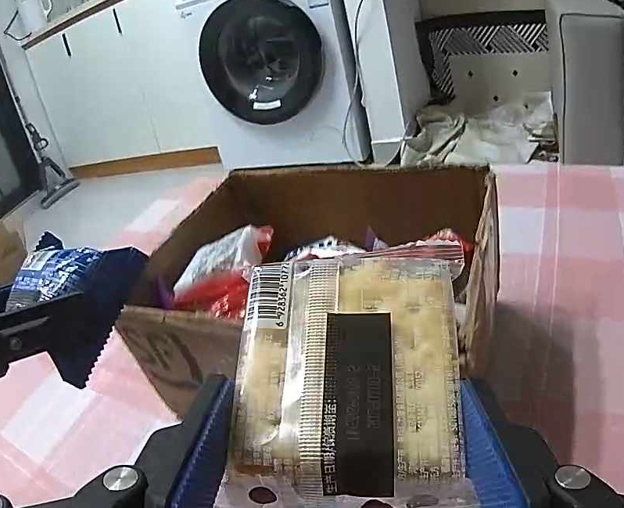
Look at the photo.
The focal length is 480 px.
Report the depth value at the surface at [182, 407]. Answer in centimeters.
Maybe 32.9 cm.
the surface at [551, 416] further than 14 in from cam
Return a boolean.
false
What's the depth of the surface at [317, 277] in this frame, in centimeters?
About 15.7 cm from the camera.
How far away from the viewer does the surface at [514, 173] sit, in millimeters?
552 mm or so.
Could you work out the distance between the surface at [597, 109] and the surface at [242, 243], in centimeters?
Close to 136.9 cm.
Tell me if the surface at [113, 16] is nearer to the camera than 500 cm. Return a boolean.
true
